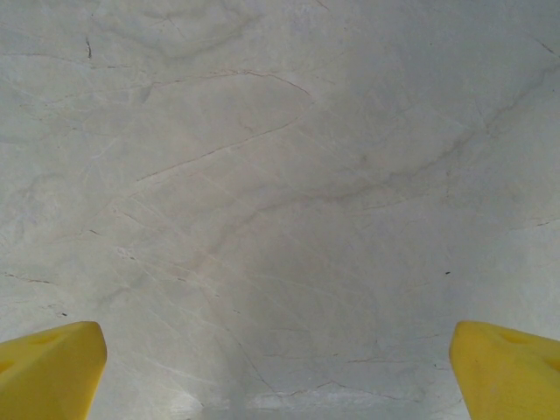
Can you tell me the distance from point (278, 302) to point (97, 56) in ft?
0.61

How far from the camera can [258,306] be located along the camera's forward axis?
21.3 cm

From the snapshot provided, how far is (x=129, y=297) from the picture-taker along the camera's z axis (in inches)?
8.18

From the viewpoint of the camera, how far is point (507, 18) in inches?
8.67

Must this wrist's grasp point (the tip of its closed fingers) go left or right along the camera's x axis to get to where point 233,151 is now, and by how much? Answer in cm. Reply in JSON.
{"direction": "left", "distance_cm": 2.6}

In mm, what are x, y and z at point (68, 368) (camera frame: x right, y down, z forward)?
(-48, 36, 79)

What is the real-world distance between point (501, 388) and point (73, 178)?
0.22 metres

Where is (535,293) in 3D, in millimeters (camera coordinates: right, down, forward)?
(173, 55, 226)

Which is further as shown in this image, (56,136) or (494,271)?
(494,271)

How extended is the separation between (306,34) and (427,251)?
0.16 metres

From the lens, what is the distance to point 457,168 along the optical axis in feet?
0.72

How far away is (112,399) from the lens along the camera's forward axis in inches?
8.21

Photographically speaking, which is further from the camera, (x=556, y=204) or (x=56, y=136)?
(x=556, y=204)

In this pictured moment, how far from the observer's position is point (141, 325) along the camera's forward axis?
8.21 inches

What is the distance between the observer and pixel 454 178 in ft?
0.72

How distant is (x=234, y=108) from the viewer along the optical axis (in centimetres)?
21.0

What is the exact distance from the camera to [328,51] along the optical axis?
0.21 m

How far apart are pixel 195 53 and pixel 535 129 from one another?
22.3 cm

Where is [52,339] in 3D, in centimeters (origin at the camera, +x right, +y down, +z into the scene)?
(-5.1, 3.0, 7.8)

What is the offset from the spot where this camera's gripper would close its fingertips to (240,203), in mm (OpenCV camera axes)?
(-22, -40, 118)

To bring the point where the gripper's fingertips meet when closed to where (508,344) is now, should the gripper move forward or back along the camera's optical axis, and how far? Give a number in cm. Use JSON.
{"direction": "back", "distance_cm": 1.7}

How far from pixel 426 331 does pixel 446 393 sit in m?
0.04

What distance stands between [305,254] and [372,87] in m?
0.11

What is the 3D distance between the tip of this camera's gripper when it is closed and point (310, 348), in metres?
0.14
